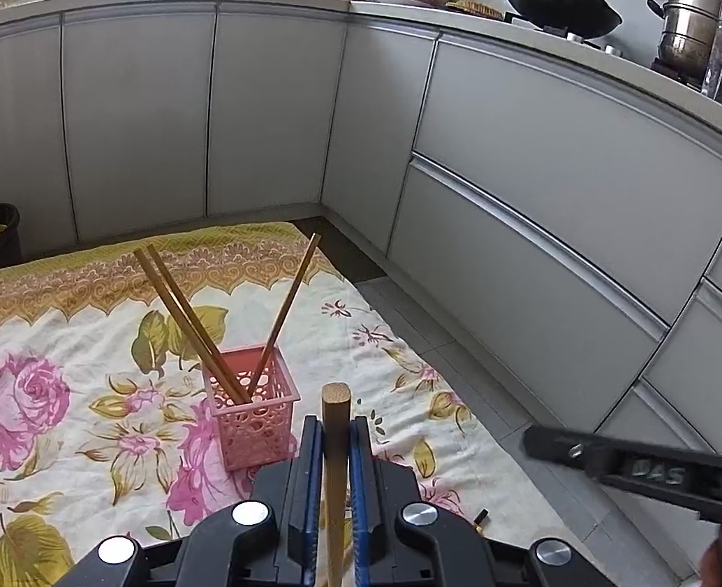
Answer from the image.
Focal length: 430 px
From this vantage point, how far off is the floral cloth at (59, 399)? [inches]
15.5 in.
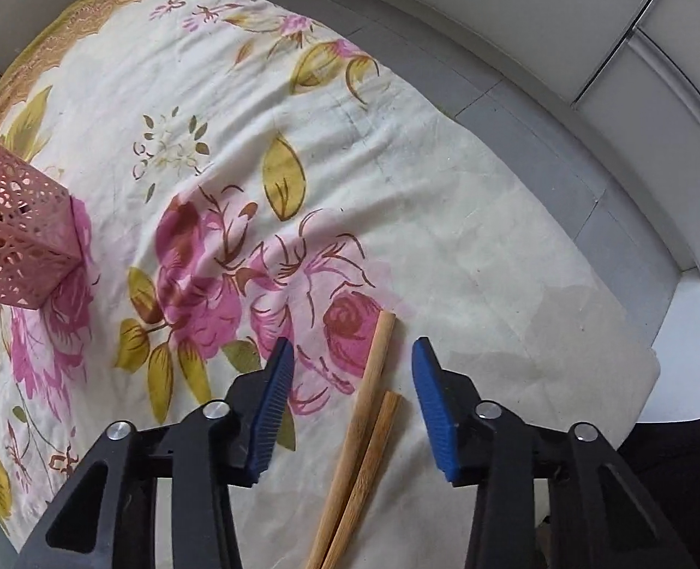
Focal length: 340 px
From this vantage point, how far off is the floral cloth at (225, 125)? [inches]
7.0 in.
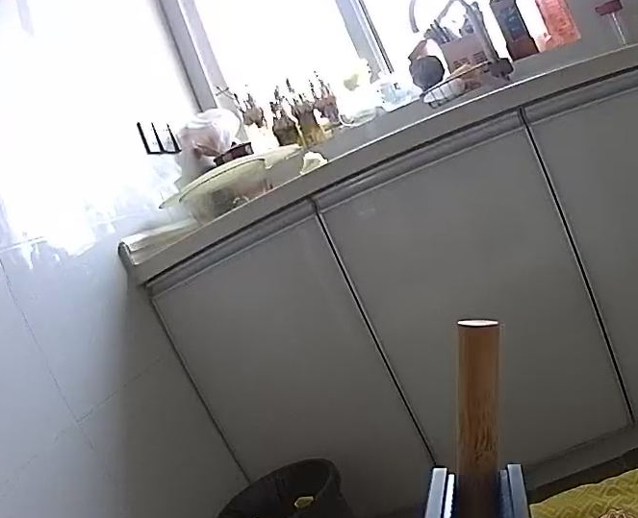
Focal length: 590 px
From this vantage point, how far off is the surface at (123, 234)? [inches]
47.6 in.
